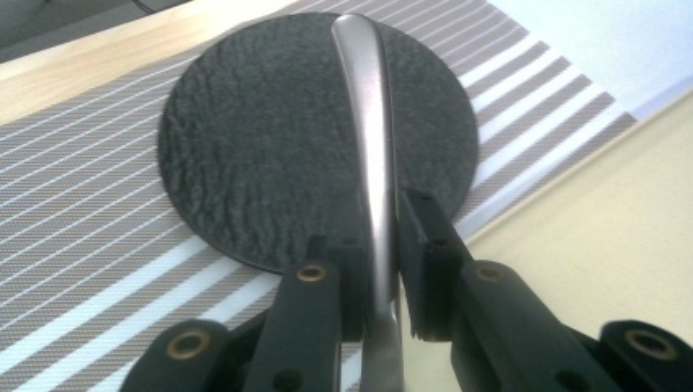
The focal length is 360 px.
the metal utensil handle at (x=370, y=139) or the point at (x=69, y=355) farther away = point at (x=69, y=355)
measured distance the metal utensil handle at (x=370, y=139) to the point at (x=69, y=355) (meters) = 0.20
the point at (x=415, y=265) vs the point at (x=340, y=182) farther = point at (x=340, y=182)
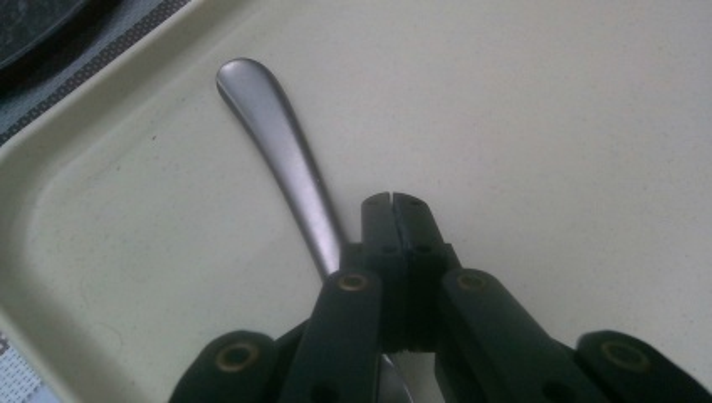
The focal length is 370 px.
the point at (x=81, y=356) or the beige tray at (x=546, y=118) farther away = beige tray at (x=546, y=118)
measured distance the beige tray at (x=546, y=118) to the point at (x=81, y=356) (meters) = 0.16
the point at (x=123, y=205) vs the point at (x=596, y=41) farther = point at (x=596, y=41)
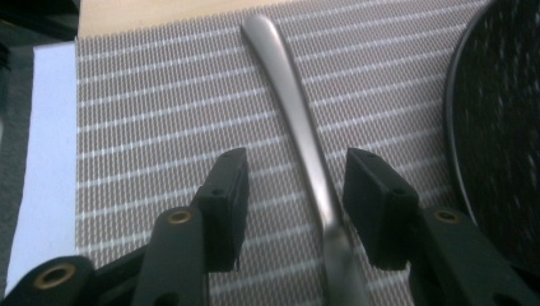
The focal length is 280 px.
measured distance the metal utensil at (x=294, y=109) to the striped placemat at (x=159, y=115) (meters) = 0.06
the metal utensil at (x=294, y=109) vs the point at (x=364, y=203) farther = metal utensil at (x=294, y=109)
